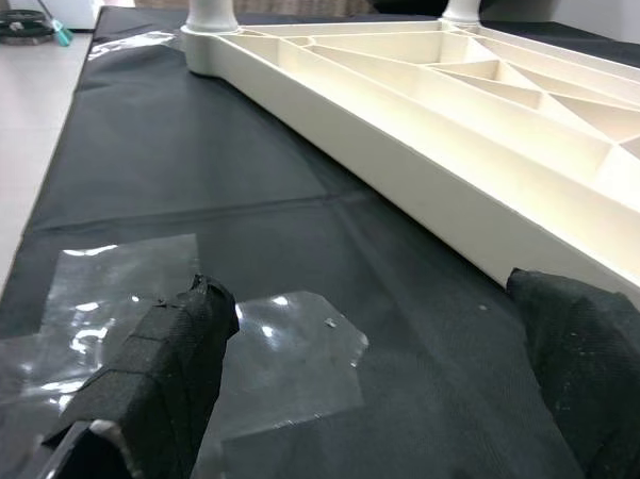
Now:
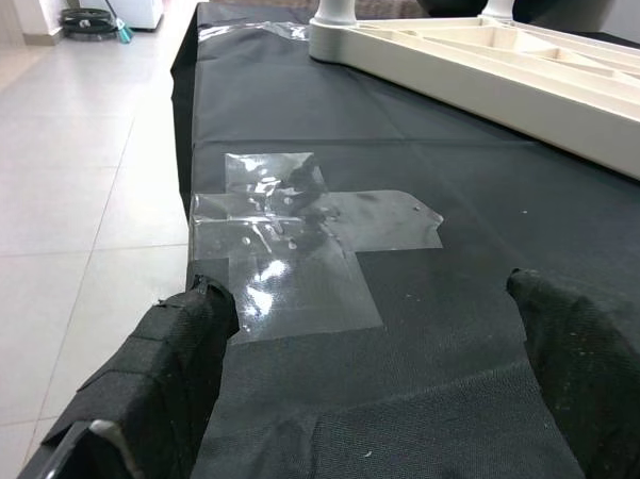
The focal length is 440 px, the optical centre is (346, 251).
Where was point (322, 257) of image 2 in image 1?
hidden
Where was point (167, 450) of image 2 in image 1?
on the gripper
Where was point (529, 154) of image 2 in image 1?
hidden
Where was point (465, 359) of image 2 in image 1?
out of view
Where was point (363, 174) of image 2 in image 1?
[259, 264]
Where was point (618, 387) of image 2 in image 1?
on the gripper
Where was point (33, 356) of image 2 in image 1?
out of view
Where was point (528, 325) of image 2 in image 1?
on the gripper
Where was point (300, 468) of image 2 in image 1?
out of view
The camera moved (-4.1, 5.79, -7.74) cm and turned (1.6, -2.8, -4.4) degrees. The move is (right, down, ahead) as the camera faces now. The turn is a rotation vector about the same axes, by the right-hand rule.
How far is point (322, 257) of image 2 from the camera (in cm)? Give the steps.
Match in image 1: hidden, so can't triangulate
Depth by eye: about 20.5 cm
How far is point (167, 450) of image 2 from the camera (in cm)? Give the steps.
Match in image 1: it moves with the camera, so can't triangulate
Depth by eye: about 7.0 cm
